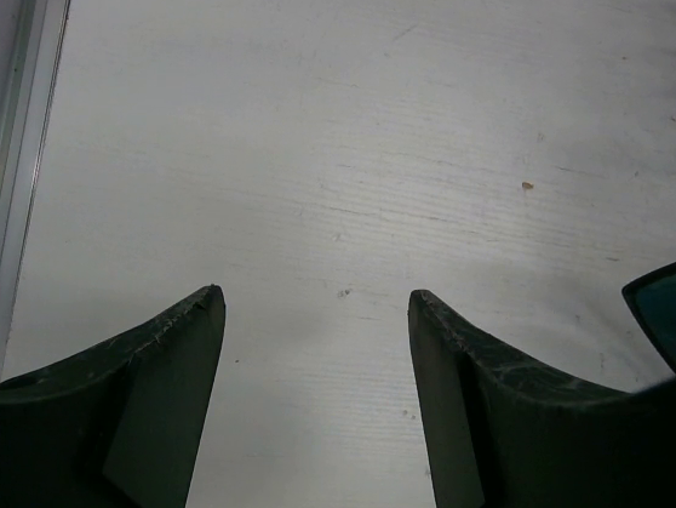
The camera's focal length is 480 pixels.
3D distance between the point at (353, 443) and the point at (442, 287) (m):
0.094
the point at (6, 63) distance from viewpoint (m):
0.225
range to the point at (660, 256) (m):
0.282
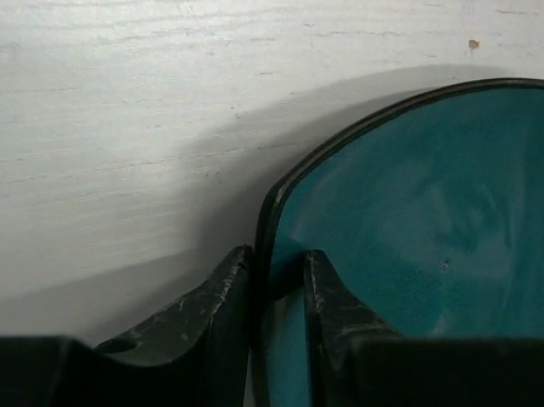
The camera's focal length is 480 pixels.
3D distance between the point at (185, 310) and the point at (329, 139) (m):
0.090
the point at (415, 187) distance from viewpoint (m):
0.173
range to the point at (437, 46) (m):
0.189
